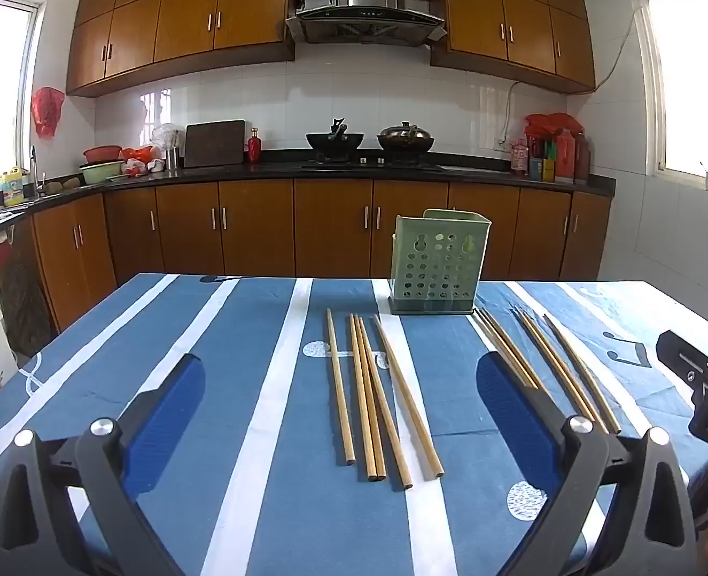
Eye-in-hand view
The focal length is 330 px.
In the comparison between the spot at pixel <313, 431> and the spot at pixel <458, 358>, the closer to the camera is the spot at pixel <313, 431>.
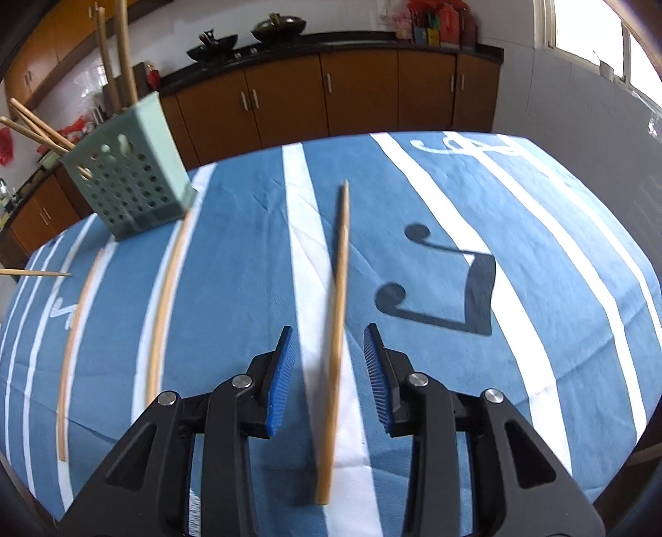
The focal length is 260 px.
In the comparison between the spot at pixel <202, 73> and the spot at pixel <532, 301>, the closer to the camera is the spot at pixel <532, 301>.
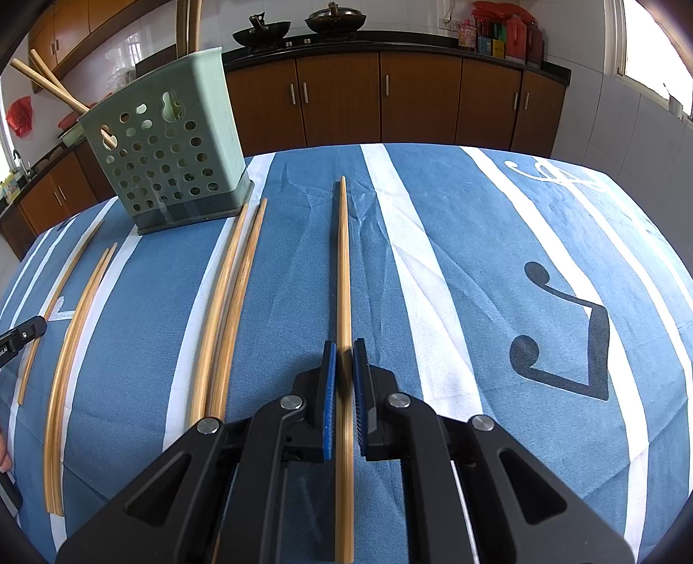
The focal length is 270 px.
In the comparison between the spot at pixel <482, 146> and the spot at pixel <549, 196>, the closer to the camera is the spot at pixel <549, 196>.
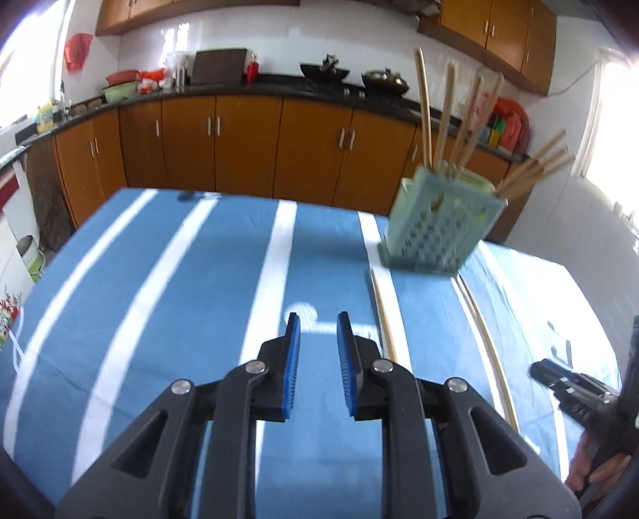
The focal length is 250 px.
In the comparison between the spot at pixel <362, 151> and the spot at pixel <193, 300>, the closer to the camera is the spot at pixel <193, 300>.
